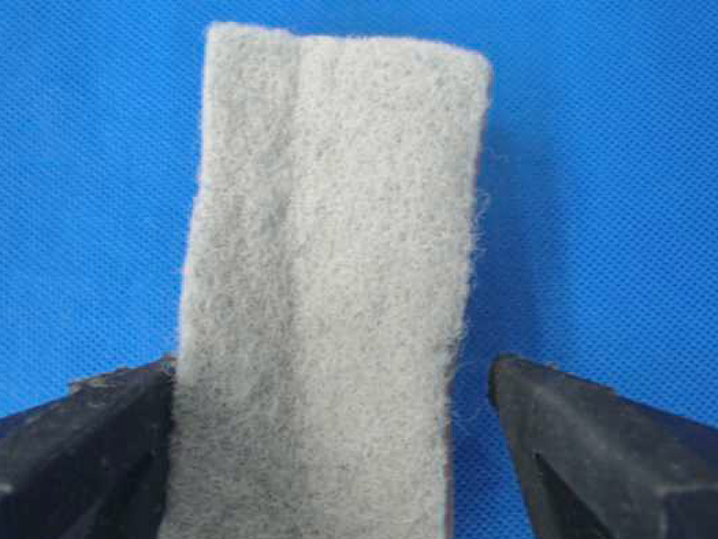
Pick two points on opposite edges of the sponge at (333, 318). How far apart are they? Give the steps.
True span ≈ 5.2 cm
Opposite edges: (181, 302), (461, 333)
Span in the image = √((461 − 181)² + (333 − 302)²) = 282 px
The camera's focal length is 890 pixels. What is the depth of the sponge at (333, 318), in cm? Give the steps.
Depth = focal length × true span / span in the image = 890 × 5.2 / 282 = 16.4 cm
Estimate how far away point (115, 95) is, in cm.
20.1
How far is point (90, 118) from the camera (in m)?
0.20
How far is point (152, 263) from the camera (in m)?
0.19
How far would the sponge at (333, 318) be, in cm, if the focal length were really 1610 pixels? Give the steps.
Depth = focal length × true span / span in the image = 1610 × 5.2 / 282 = 29.7 cm
